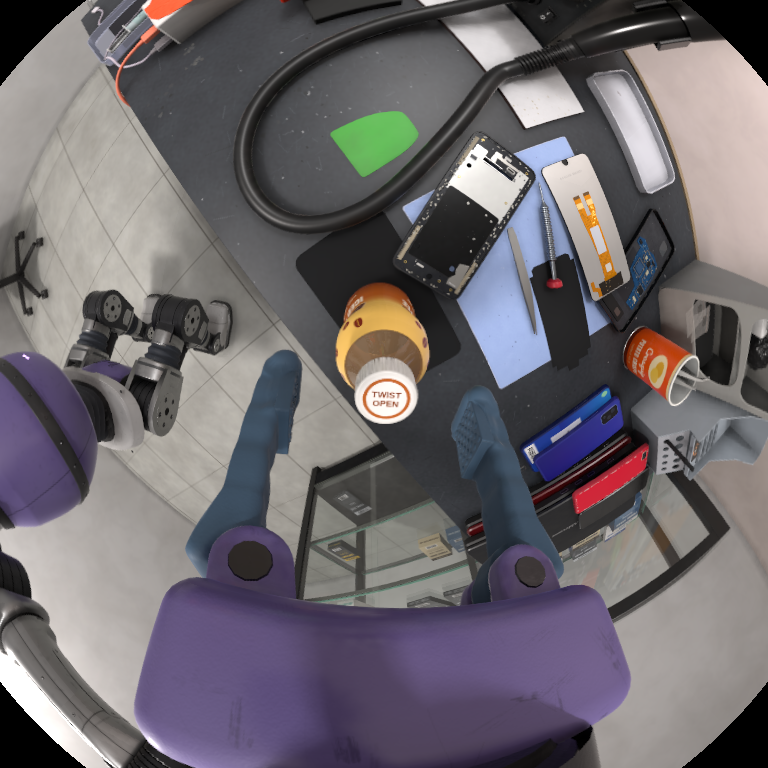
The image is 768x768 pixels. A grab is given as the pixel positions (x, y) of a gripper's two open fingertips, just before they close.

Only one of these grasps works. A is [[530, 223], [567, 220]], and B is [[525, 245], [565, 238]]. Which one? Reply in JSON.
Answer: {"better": "B", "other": "blocked"}

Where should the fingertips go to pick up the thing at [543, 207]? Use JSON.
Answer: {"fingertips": [[533, 236], [557, 234]]}

